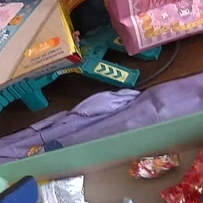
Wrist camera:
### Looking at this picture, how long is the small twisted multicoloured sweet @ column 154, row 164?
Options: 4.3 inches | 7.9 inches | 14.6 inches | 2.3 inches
2.3 inches

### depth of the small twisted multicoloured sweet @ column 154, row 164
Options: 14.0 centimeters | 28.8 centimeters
28.8 centimeters

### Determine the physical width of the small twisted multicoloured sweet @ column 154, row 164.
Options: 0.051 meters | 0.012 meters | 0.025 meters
0.025 meters

